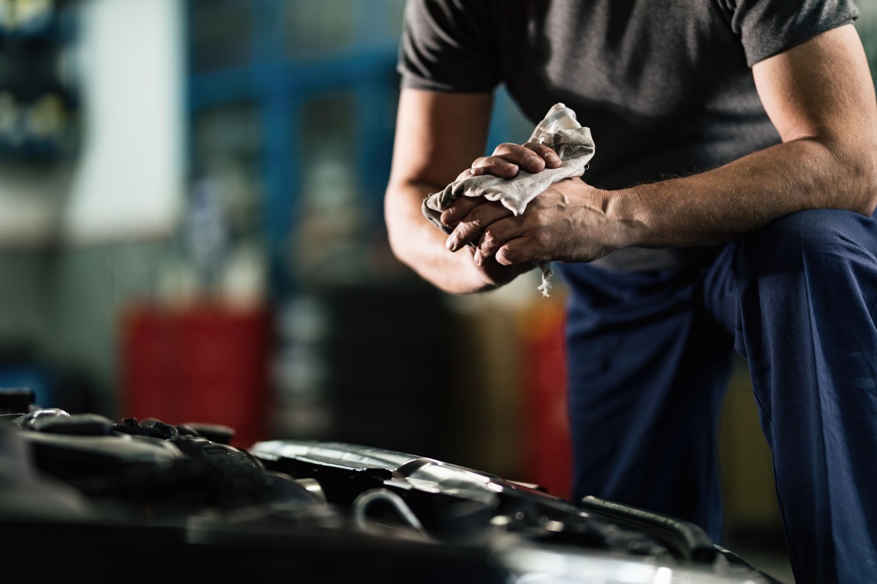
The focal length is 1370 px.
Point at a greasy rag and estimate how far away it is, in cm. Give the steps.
Pixel: (524, 182)
Opposite edges: (442, 230), (590, 131)
Apparent size = √((590 - 442)² + (230 - 131)²) = 178 px
Physical size ≈ 19.7 cm
Distance = focal length × physical size / apparent size = 1370 × 19.7 / 178 = 151.6 cm
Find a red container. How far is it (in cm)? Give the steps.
Pixel: (547, 401)
Opposite edges: (544, 304), (552, 493)
Apparent size = √((552 - 544)² + (493 - 304)²) = 189 px
Physical size ≈ 53.3 cm
Distance = focal length × physical size / apparent size = 1370 × 53.3 / 189 = 386.4 cm
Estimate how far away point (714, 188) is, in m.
1.507
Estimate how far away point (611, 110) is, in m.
1.781
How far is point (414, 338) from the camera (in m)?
3.929
